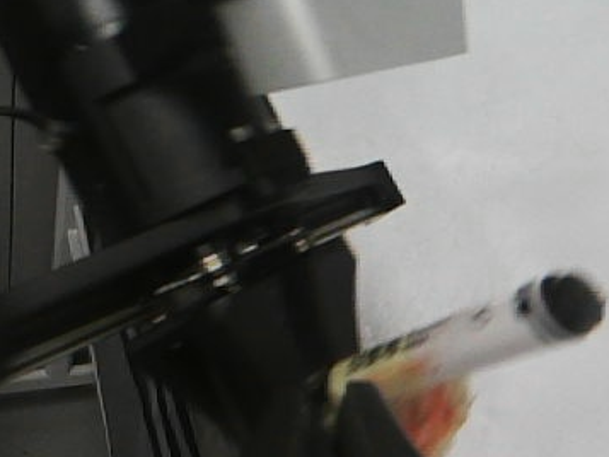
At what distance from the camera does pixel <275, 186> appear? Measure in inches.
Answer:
9.2 inches
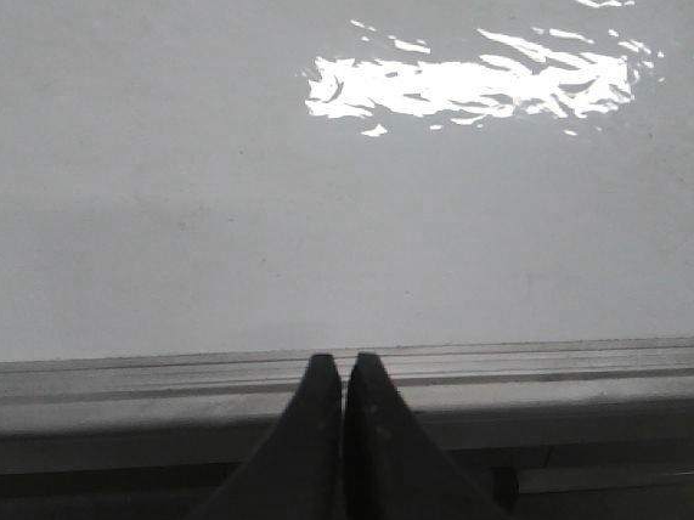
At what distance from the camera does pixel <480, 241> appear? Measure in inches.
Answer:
9.1 inches
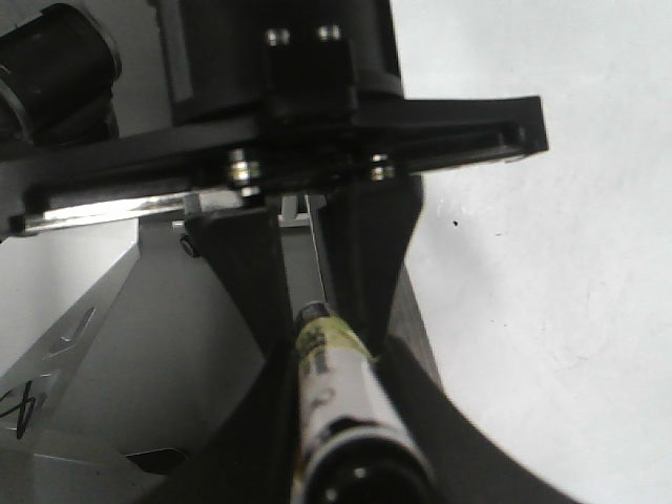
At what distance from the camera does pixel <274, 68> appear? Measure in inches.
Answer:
4.8 inches
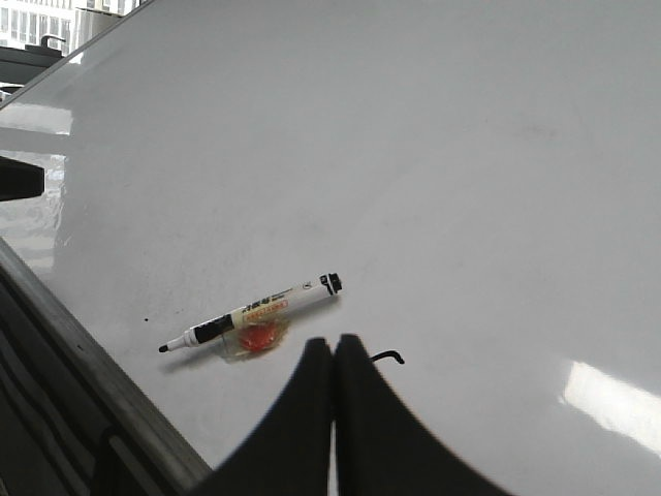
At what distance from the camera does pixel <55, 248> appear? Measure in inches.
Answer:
20.5 inches
